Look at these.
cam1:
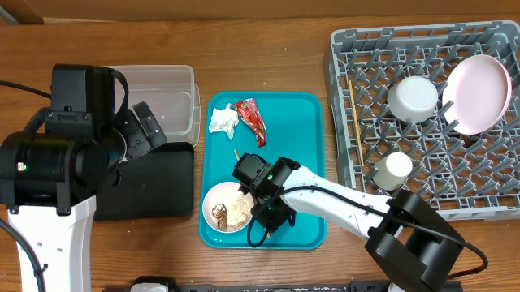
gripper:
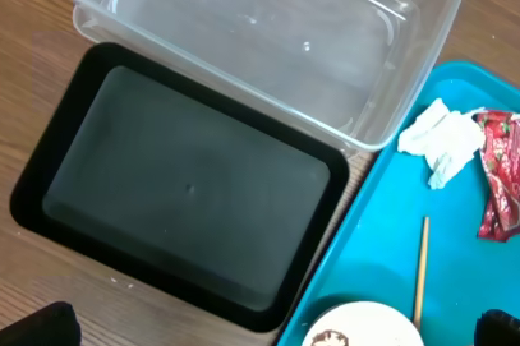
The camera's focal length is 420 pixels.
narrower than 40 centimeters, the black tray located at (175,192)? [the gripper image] yes
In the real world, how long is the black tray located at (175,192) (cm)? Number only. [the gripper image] 28.0
